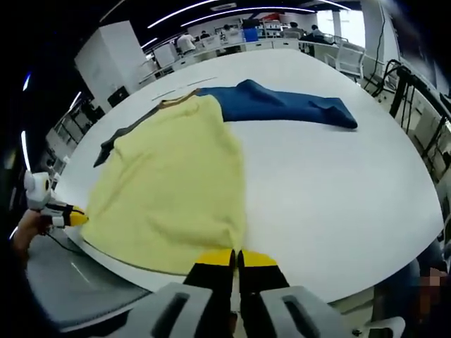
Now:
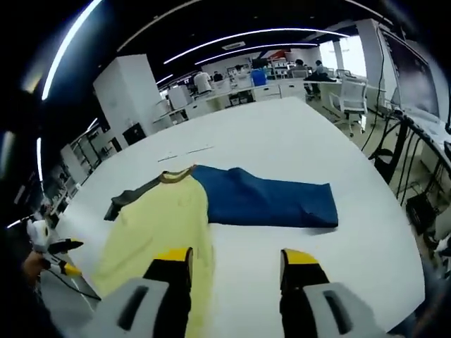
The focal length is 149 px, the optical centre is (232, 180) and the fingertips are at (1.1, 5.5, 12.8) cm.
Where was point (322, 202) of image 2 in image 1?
[337, 106]
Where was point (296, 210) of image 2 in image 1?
[314, 108]
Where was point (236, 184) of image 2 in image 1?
[249, 92]
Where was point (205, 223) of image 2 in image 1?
[222, 121]
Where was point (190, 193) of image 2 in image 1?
[198, 103]
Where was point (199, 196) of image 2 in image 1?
[209, 103]
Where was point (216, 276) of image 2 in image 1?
[246, 165]
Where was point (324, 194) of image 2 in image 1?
[337, 103]
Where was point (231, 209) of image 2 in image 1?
[248, 109]
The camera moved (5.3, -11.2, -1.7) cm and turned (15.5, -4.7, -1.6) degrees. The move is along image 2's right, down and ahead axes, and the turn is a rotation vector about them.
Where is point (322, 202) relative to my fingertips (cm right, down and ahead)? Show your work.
In image 1: (337, 106)
Lens distortion: too large to triangulate
Depth ≈ 22.3 cm
Right of the camera ≈ 15.6 cm
Down from the camera ≈ 3.7 cm
From the fingertips = (right, down, depth) - fingertips = (15.6, 3.7, 22.3) - (1.1, 5.5, 12.8) = (14.5, -1.8, 9.5) cm
If I closed now, would that point be between the fingertips? no
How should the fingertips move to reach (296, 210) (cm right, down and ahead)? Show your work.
In image 1: (314, 108)
Lens distortion: too large to triangulate
Depth ≈ 23.3 cm
Right of the camera ≈ 10.7 cm
Down from the camera ≈ 5.0 cm
From the fingertips = (right, down, depth) - fingertips = (10.7, 5.0, 23.3) - (1.1, 5.5, 12.8) = (9.6, -0.5, 10.5) cm
If I closed now, would that point be between the fingertips? no
